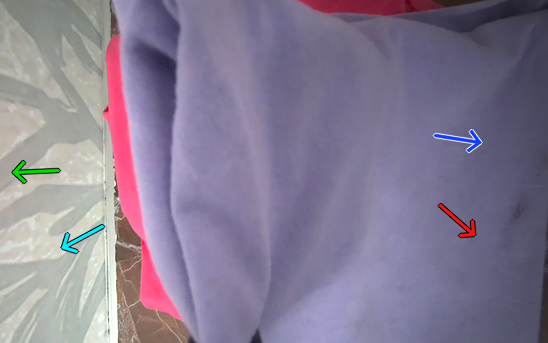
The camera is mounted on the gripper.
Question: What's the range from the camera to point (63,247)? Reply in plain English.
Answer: It's 317mm away.

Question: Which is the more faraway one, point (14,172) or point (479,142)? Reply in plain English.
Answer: Point (14,172), it's more distant.

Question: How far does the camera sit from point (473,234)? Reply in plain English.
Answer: 178mm from the camera.

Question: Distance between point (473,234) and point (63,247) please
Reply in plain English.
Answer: roughly 367mm

